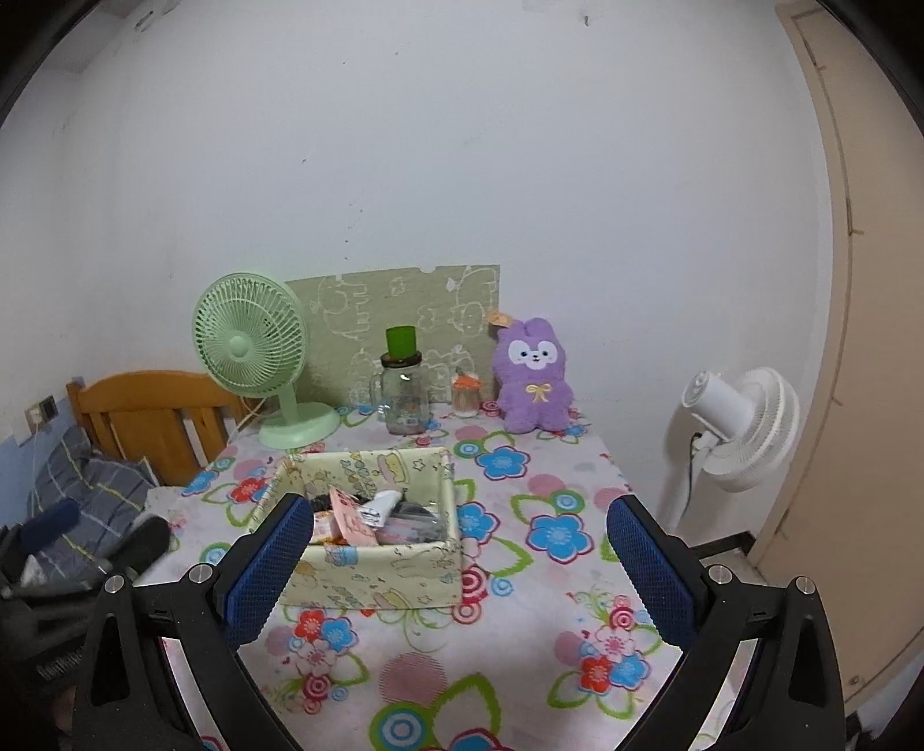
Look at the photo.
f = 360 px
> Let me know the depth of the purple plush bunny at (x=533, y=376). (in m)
Its depth is about 0.610 m.
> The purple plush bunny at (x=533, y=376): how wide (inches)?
I'd put it at 5.2 in.
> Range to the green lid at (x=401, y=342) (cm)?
The depth is 57.9 cm.
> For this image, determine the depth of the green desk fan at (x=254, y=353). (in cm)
Around 48.1 cm.
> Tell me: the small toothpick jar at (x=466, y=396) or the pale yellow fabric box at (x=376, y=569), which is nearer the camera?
The closer one is the pale yellow fabric box.
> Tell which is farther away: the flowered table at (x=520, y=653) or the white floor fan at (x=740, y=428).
I'd go with the white floor fan.
